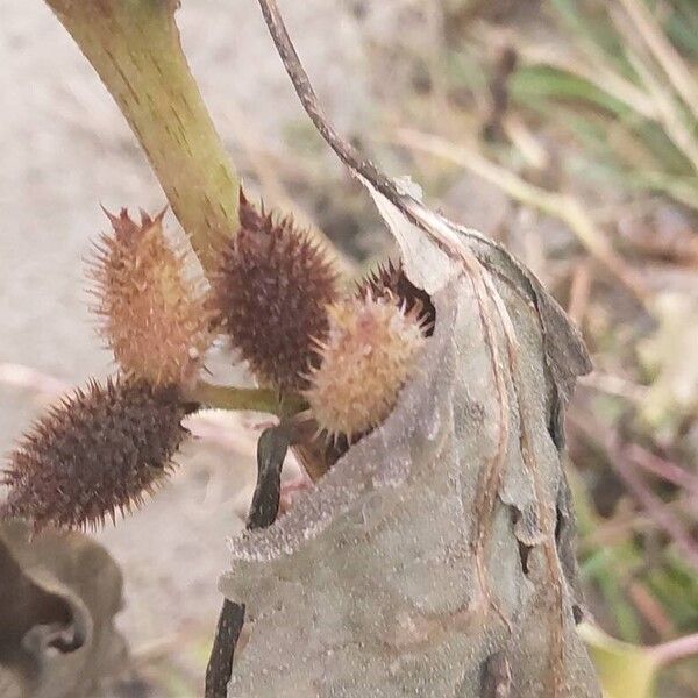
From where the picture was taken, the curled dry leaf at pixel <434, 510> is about 19 cm away.
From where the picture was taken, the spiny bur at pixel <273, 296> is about 19 cm away.
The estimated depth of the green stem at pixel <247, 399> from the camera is 19 cm.
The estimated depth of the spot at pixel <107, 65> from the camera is 19 cm.
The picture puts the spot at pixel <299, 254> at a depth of 19 cm.
